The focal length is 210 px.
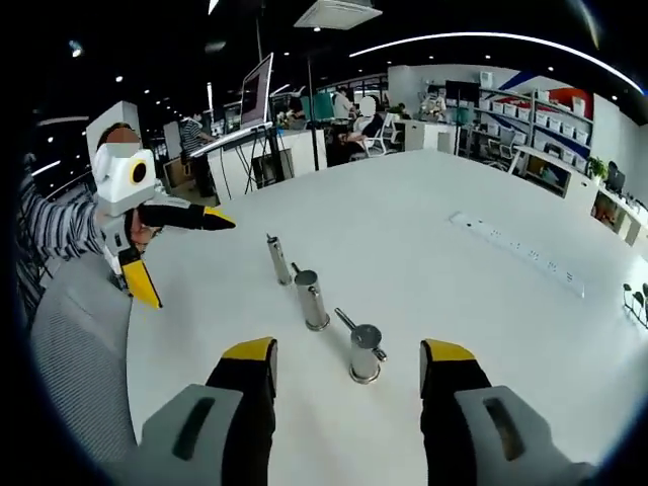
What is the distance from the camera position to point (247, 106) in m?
0.647

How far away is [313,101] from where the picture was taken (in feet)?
4.921

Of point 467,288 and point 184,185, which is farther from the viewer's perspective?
point 184,185

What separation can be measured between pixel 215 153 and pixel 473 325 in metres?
2.378

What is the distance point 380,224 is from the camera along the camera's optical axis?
1.181 ft

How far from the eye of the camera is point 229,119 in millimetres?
3526

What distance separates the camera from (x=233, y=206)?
494 millimetres

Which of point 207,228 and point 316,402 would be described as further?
point 207,228

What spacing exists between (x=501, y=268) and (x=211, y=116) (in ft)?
16.376

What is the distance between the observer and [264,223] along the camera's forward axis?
40.0 centimetres

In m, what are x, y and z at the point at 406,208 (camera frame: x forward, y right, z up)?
(0.402, 0.136, 0.078)

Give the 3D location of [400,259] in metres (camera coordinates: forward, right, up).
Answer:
(0.281, 0.086, -0.016)

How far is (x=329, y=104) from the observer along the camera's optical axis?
1.492 m

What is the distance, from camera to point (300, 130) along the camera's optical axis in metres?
2.153

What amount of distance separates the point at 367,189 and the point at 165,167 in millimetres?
5128

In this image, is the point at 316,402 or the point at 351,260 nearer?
the point at 316,402

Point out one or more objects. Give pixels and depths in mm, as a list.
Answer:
- end pin [365, 356]: 130 mm

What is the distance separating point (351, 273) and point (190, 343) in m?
0.219
